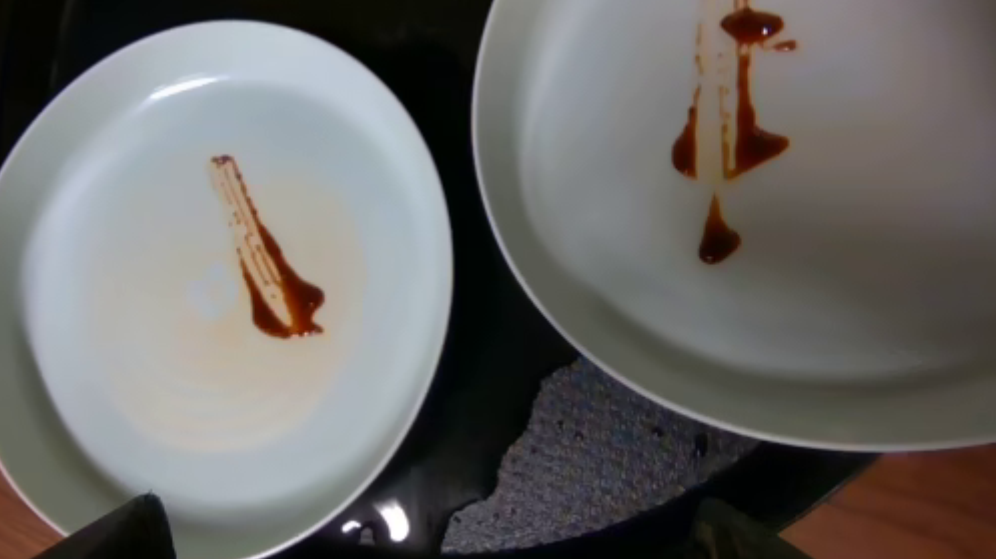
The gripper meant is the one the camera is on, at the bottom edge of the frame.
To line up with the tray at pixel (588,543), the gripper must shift right.
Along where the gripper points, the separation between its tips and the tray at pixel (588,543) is eight centimetres.
